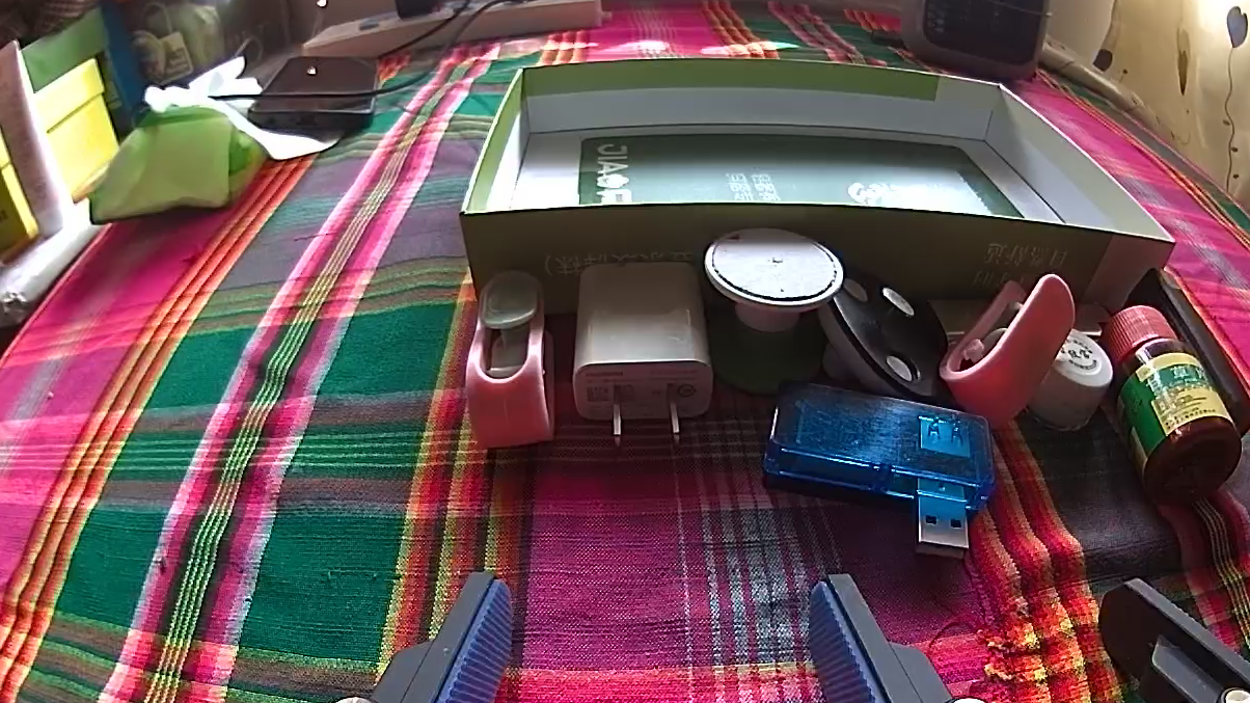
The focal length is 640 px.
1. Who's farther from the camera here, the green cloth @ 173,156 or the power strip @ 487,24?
Depth comparison of the green cloth @ 173,156 and the power strip @ 487,24: the farther is the power strip.
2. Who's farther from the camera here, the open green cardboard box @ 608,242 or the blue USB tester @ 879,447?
Depth comparison of the open green cardboard box @ 608,242 and the blue USB tester @ 879,447: the farther is the open green cardboard box.
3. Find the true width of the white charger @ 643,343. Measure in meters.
Width-wise, the white charger @ 643,343 comes in at 0.03 m.
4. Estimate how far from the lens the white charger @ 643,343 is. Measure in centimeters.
In camera coordinates, the white charger @ 643,343 has a depth of 15 cm.
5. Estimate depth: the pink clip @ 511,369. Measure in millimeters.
Along the camera's viewing axis, the pink clip @ 511,369 is 146 mm out.
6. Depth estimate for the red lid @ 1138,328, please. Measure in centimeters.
The camera is separated from the red lid @ 1138,328 by 15 cm.
